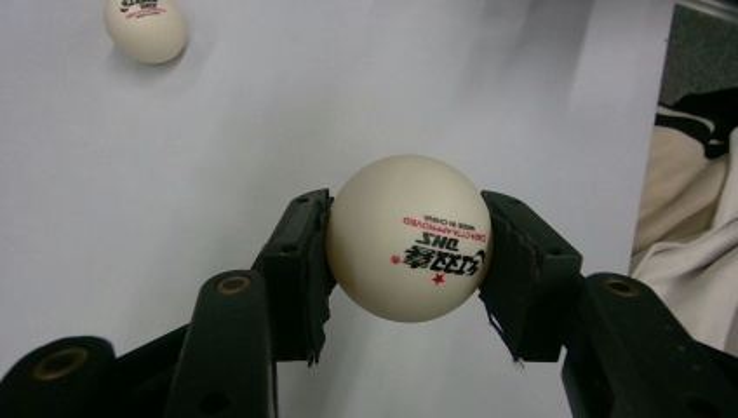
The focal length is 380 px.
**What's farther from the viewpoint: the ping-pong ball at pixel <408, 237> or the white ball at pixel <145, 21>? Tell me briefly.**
It's the white ball.

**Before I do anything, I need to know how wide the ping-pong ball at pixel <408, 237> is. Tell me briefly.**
roughly 3.4 centimetres

